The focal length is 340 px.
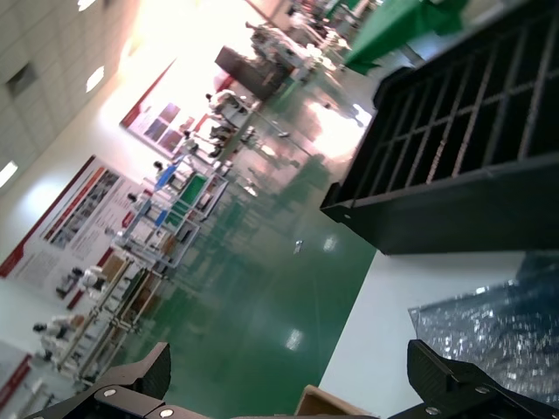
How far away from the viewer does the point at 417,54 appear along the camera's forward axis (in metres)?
1.83

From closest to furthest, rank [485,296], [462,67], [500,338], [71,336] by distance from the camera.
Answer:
[500,338], [485,296], [462,67], [71,336]

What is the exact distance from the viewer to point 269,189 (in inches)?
191.82

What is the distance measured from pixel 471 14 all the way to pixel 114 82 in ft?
23.37

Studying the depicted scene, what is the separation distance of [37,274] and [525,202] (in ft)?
24.79

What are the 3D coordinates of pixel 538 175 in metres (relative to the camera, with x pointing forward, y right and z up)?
(0.313, 0.241, 0.029)

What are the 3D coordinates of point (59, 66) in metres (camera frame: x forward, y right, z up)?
(5.367, -3.442, 2.235)

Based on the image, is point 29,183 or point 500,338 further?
point 29,183

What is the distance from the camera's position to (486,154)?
1.275ft

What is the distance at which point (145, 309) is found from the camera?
607.4 cm

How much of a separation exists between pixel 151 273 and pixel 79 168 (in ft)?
8.37

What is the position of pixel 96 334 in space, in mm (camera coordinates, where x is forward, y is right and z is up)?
(5787, -3078, -2165)

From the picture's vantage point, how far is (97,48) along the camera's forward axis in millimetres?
5932

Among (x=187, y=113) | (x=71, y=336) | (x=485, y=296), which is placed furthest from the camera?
(x=187, y=113)

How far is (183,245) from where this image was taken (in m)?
6.38

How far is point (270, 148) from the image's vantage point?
571.7cm

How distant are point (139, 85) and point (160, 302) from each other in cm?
442.9

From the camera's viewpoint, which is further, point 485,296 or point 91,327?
point 91,327

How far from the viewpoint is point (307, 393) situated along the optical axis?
363 mm

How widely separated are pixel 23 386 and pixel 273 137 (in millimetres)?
6130

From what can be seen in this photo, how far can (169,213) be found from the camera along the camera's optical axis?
20.675 feet

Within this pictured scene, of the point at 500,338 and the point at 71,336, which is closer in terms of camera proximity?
the point at 500,338

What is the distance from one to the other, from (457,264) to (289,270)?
8.613ft
